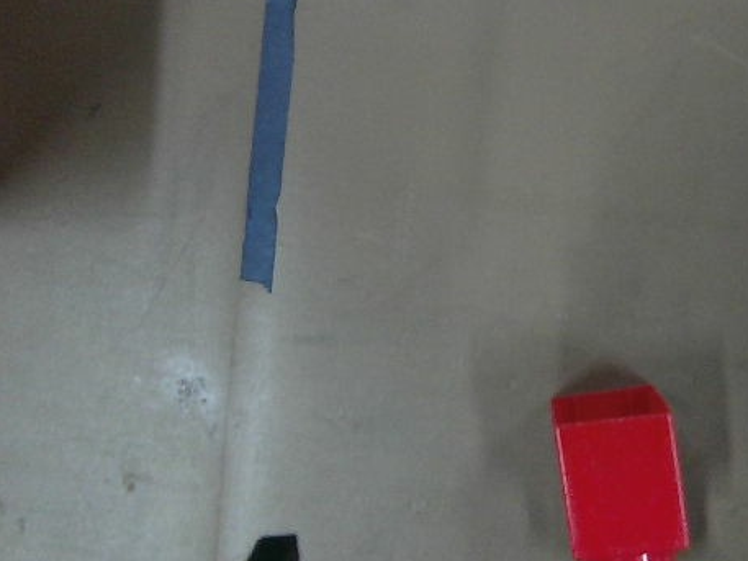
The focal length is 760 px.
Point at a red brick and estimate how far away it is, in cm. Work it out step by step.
Location: (619, 496)
Edges: (567, 508), (683, 492)
Span in pixels = sqrt((683 - 567)**2 + (508 - 492)**2) = 117 px
Actual span ~ 3.0 cm
Depth = focal length * actual span / span in pixels = 760 * 3.0 / 117 = 19.5 cm
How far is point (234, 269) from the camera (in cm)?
23.3
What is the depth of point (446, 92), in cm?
22.5
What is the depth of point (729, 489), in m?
0.228
